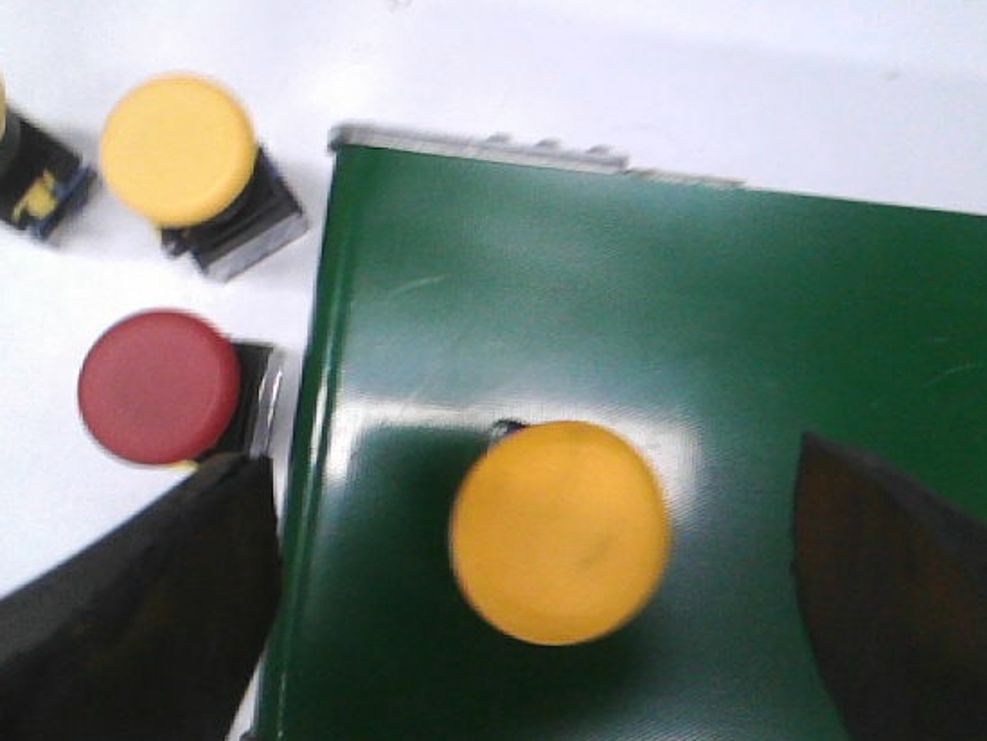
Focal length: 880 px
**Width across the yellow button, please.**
1.6 inches

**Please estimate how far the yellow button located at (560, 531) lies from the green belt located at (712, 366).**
3.5 inches

